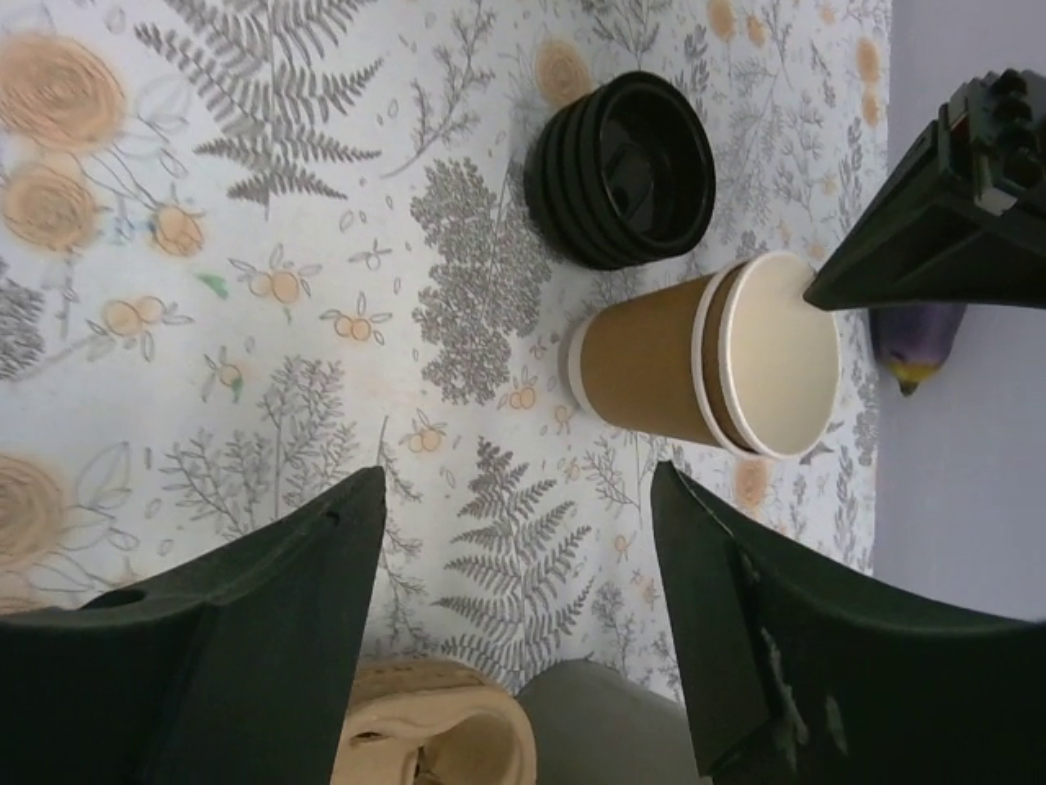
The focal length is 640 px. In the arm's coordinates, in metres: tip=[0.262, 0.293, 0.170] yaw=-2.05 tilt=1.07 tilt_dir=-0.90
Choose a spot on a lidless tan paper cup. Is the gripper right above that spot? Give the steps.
Lidless tan paper cup: at (721, 360)
Spot straight below the gripper: (308, 460)
Error right in the picture ≈ 0.117 m
Error up in the picture ≈ 0.039 m
Picture right, in the arm's axes = (cos(yaw), sin(yaw)) = (cos(-2.05), sin(-2.05)) = (-0.461, -0.887)
Picture up, in the arm's axes = (-sin(yaw), cos(yaw)) = (0.887, -0.461)
Move = error right × picture right + error up × picture up = 0.117 × (-0.461, -0.887) + 0.039 × (0.887, -0.461) = (-0.019, -0.122) m
New position = tip + move = (0.262, 0.293) + (-0.019, -0.122) = (0.243, 0.171) m
Length of the move = √((-0.019)² + (-0.122)²) = 0.123 m
Lined up (within 0.02 m)? 0.123 ≥ 0.02, so no
